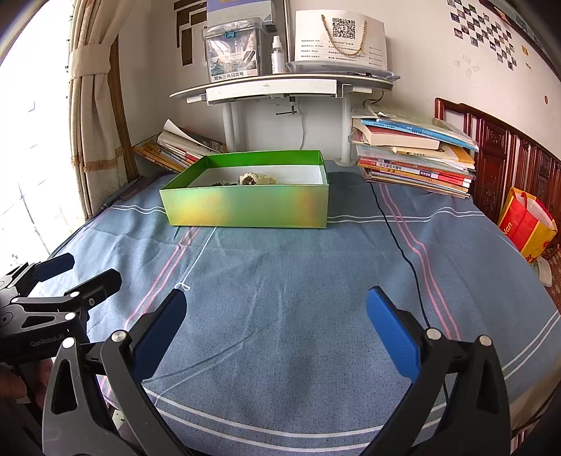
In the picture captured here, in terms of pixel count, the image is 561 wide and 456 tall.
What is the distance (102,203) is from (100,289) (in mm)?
523

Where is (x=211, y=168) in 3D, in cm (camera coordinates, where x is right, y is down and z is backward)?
(-16.1, -14.7, -49.9)

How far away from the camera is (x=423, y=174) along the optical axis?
16.07 inches

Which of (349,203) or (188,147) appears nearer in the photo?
(349,203)

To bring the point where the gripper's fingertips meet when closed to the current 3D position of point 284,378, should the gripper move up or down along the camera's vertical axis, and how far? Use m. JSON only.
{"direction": "down", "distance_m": 0.091}

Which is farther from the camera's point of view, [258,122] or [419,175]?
[258,122]

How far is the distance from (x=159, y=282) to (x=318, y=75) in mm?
414

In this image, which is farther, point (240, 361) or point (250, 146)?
point (250, 146)

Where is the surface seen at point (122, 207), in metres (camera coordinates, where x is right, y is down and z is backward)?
(-0.398, -0.052, -0.450)

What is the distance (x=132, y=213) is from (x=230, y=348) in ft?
1.329

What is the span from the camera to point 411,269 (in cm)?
23.5

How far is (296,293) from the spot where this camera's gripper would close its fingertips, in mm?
110

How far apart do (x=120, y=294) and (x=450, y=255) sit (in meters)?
0.475

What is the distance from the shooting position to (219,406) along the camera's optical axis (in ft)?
0.421

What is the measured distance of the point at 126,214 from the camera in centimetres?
41.5

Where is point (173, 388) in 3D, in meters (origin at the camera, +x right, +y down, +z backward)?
(-0.094, 0.144, -0.137)

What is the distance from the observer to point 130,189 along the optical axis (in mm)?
528

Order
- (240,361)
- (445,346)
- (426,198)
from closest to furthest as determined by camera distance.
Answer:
1. (445,346)
2. (240,361)
3. (426,198)

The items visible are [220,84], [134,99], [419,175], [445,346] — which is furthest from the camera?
[134,99]

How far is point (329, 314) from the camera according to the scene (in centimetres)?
20.4

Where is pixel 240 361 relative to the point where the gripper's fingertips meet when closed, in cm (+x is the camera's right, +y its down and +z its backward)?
(-3.4, 8.4, -3.6)

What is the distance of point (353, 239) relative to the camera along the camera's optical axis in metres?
0.301

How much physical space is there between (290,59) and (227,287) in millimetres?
534

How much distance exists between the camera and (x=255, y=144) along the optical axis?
2.201 feet

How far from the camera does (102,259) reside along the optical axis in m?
0.288

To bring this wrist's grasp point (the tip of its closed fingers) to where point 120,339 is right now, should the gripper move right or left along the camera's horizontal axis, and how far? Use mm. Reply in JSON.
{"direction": "left", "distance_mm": 59}

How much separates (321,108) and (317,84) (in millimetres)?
291
